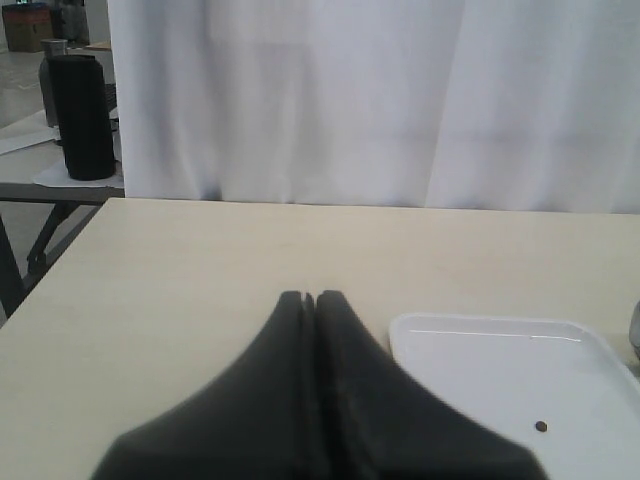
Query: Given 130cm, is the table located at <200, 260> nearer the camera than that? Write 1 for yes and 0 for no.
Result: 1
Query: So how far away from us is the point at <409, 38> in this picture in cm? Leave out the unit.
Result: 57.6
Query: For the point at <439, 376> and the point at <336, 200>, whose distance to the camera is larger?
Result: point at <336, 200>
Query: Estimate the camera's range to the point at <120, 296>. (Unit: cm) Leave out the unit.
Result: 46.0
Query: Could you figure out which of the point at <560, 231> and the point at <603, 354> is farther away?
Result: point at <560, 231>
Query: What is the depth value of the point at <637, 63> in cm? Leave out the unit.
Result: 61.3
